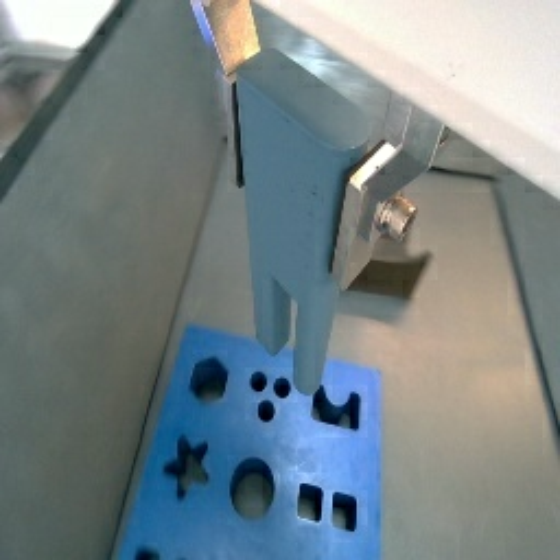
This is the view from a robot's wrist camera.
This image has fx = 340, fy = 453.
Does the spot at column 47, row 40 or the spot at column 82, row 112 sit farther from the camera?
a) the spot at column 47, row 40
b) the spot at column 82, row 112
a
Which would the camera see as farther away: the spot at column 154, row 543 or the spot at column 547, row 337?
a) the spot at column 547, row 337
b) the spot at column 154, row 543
a
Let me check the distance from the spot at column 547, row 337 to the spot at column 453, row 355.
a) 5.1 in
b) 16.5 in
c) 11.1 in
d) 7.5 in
a
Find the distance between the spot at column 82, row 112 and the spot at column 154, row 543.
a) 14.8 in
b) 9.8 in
a
